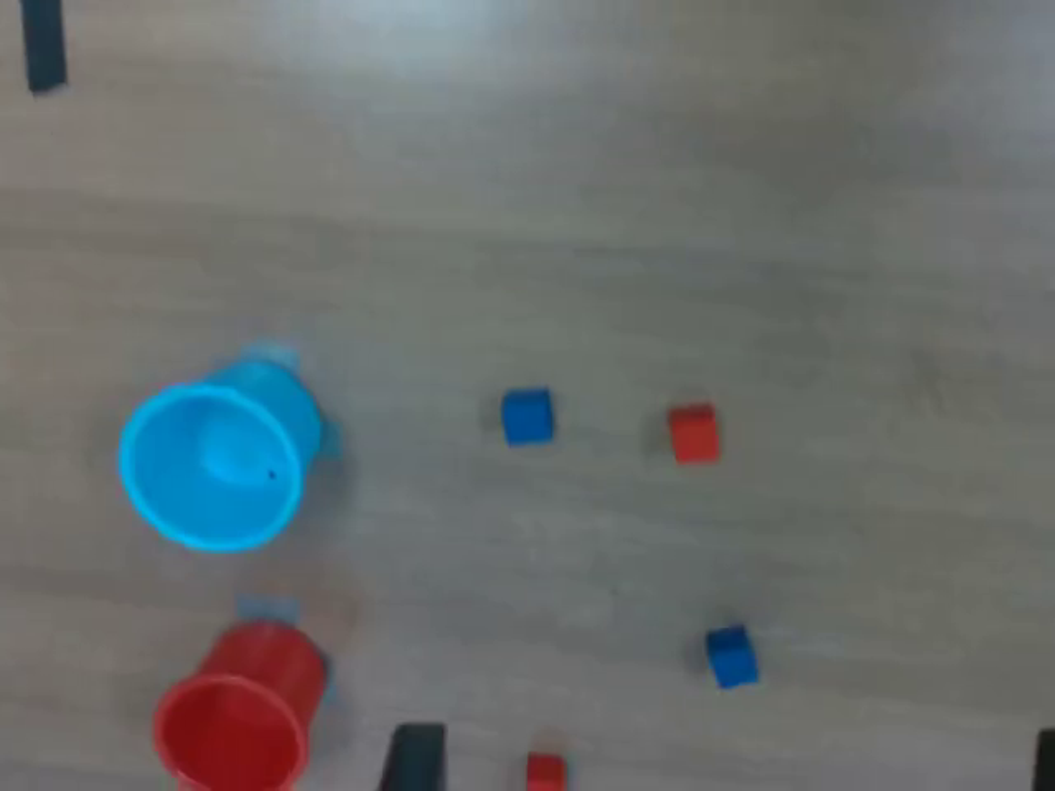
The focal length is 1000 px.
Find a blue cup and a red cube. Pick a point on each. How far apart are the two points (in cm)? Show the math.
Blue cup: pixel (218, 452), depth ≈ 62.1 cm
Red cube: pixel (694, 424), depth ≈ 56.9 cm
Gap across the image ≈ 28.5 cm
Depth gap = 62.1 - 56.9 = 5.2 cm
Total distance = √(gap across the image² + depth gap²) = √(28.5² + 5.2²) = 29.0 cm
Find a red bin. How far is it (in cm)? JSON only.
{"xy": [233, 724], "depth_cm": 67.4}
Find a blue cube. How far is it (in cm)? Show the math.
Pixel: (525, 407)
Opposite edges: (527, 389), (527, 444)
Apparent size = 444 - 389 = 55 px
Actual size ≈ 3.3 cm
Depth = focal length × actual size / apparent size = 1000 × 3.3 / 55 = 60.0 cm
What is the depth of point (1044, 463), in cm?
58.7
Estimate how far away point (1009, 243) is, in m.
0.546
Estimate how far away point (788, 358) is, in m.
0.577
